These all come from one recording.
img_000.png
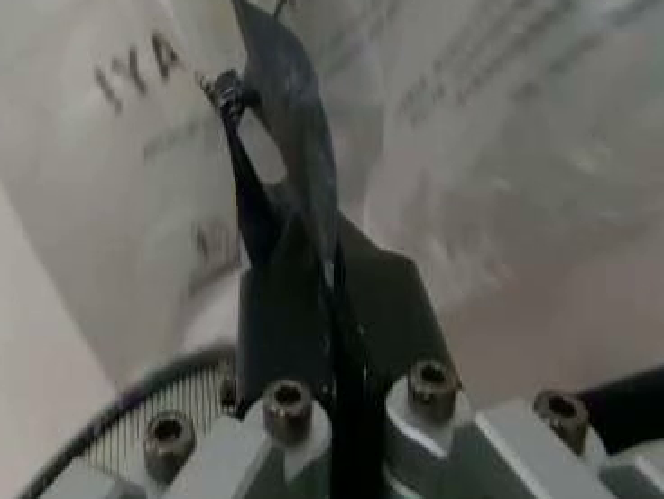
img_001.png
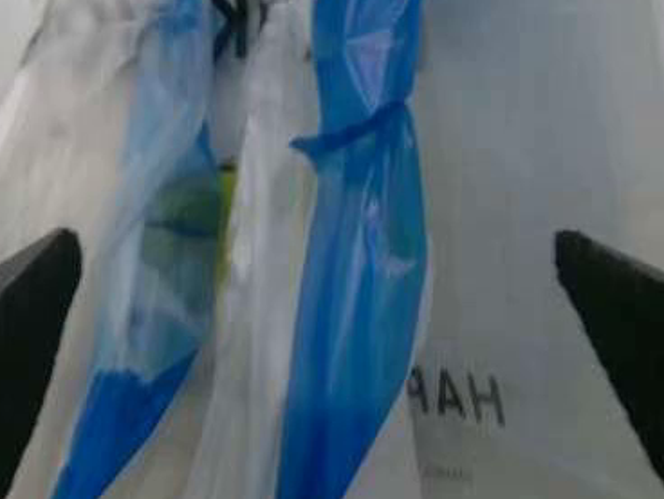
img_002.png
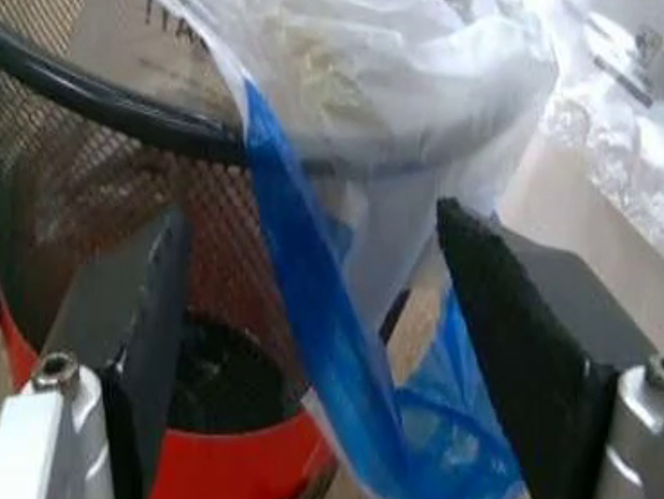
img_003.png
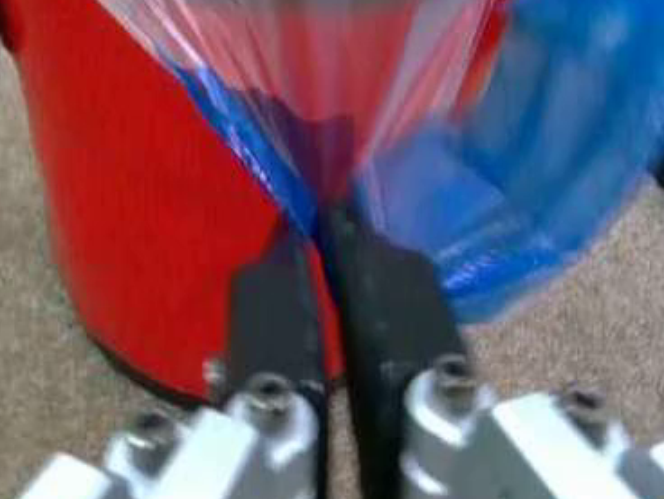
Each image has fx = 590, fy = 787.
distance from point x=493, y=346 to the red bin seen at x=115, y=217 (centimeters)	20.1
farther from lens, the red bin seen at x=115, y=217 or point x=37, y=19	red bin seen at x=115, y=217
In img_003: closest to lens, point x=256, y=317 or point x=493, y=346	point x=256, y=317
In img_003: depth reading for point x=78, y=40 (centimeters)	16.2
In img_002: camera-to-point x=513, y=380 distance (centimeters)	11.2
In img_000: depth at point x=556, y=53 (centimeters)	26.3
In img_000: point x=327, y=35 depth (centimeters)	30.2
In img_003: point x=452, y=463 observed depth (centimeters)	8.7
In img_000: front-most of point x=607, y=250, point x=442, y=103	point x=442, y=103
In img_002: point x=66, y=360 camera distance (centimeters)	8.2
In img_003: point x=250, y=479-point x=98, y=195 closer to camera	point x=250, y=479
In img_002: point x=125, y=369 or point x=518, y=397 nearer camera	point x=125, y=369
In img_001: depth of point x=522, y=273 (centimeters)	22.2
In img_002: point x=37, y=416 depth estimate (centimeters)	7.1
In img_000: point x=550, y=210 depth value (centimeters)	30.4
